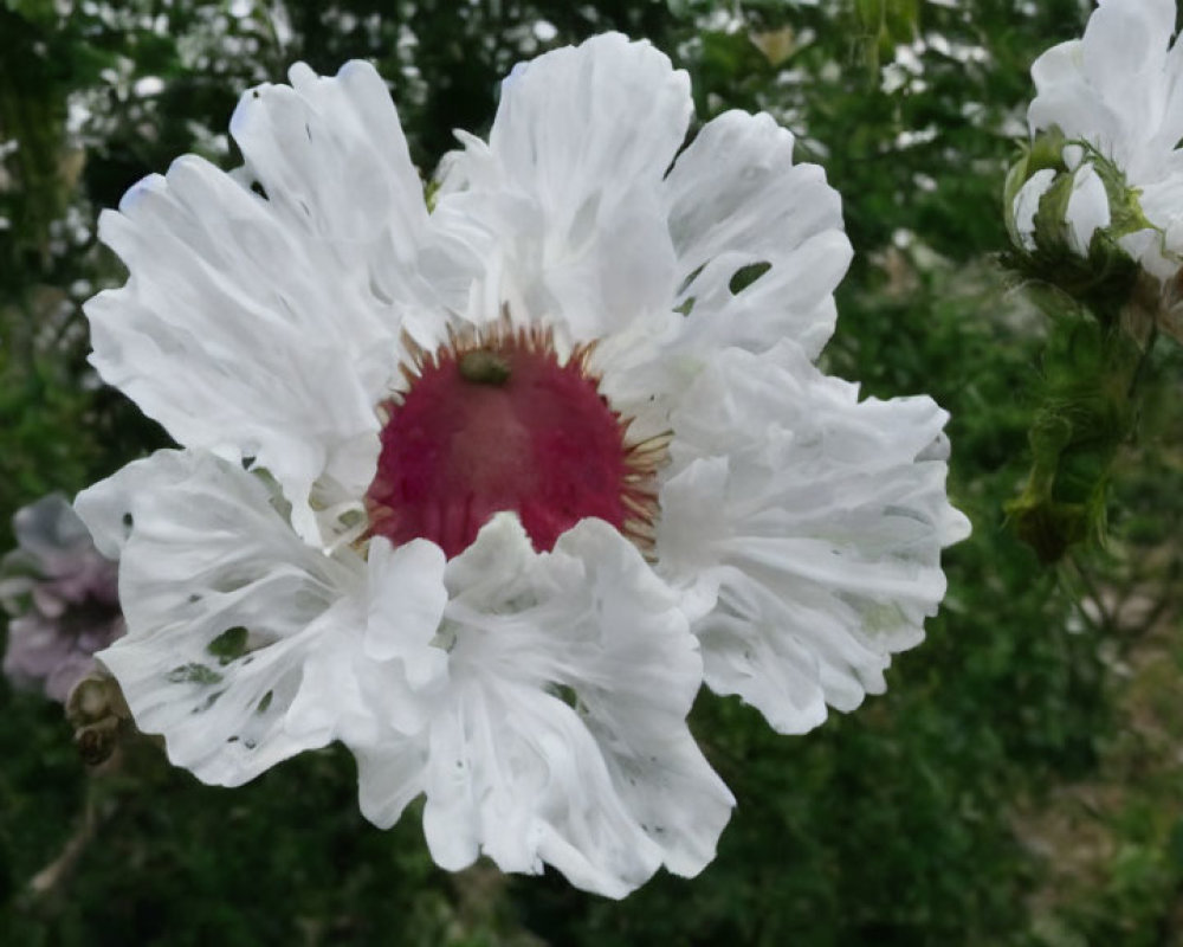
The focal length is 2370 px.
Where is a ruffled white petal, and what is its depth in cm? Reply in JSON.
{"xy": [275, 287], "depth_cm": 22.3}
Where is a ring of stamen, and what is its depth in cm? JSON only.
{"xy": [508, 444], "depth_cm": 24.2}
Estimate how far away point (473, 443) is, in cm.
24.1
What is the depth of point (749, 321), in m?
0.238
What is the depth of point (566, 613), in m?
0.227
